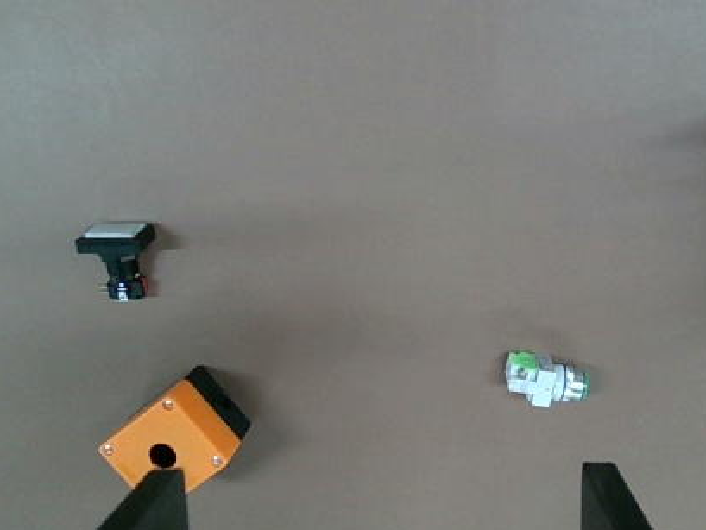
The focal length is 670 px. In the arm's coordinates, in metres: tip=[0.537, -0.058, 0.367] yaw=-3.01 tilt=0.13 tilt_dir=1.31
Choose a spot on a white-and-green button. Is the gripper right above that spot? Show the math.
White-and-green button: pixel (548, 378)
Where the gripper would land: (440, 208)
Offset right in the image ≈ 0.083 m
Offset up in the image ≈ -0.132 m
Image right, in the arm's axes = (cos(yaw), sin(yaw)) = (cos(-3.01), sin(-3.01)) = (-0.991, -0.131)
Image up, in the arm's axes = (-sin(yaw), cos(yaw)) = (0.131, -0.991)
Move = offset right × image right + offset up × image up = 0.083 × (-0.991, -0.131) + (-0.132) × (0.131, -0.991) = (-0.100, 0.120) m
Target = tip + move = (0.537, -0.058) + (-0.100, 0.120) = (0.437, 0.062) m
Length of the move = √((-0.100)² + 0.120²) = 0.156 m
Lined up (within 0.02 m)? 0.156 ≥ 0.02, so no
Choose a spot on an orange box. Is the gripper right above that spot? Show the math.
Orange box: pixel (175, 430)
Where the gripper would land: (440, 208)
Offset right in the image ≈ -0.206 m
Offset up in the image ≈ -0.160 m
Image right, in the arm's axes = (cos(yaw), sin(yaw)) = (cos(-3.01), sin(-3.01)) = (-0.991, -0.131)
Image up, in the arm's axes = (-sin(yaw), cos(yaw)) = (0.131, -0.991)
Move = offset right × image right + offset up × image up = -0.206 × (-0.991, -0.131) + (-0.160) × (0.131, -0.991) = (0.183, 0.186) m
Target = tip + move = (0.537, -0.058) + (0.183, 0.186) = (0.720, 0.128) m
Length of the move = √(0.183² + 0.186²) = 0.261 m
Lined up (within 0.02 m)? 0.261 ≥ 0.02, so no
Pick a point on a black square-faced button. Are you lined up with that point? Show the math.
Black square-faced button: pixel (116, 256)
Where the gripper would land: (440, 208)
Offset right in the image ≈ -0.253 m
Offset up in the image ≈ -0.029 m
Image right, in the arm's axes = (cos(yaw), sin(yaw)) = (cos(-3.01), sin(-3.01)) = (-0.991, -0.131)
Image up, in the arm's axes = (-sin(yaw), cos(yaw)) = (0.131, -0.991)
Move = offset right × image right + offset up × image up = -0.253 × (-0.991, -0.131) + (-0.029) × (0.131, -0.991) = (0.247, 0.062) m
Target = tip + move = (0.537, -0.058) + (0.247, 0.062) = (0.784, 0.004) m
Length of the move = √(0.247² + 0.062²) = 0.255 m
Lined up (within 0.02 m)? 0.255 ≥ 0.02, so no
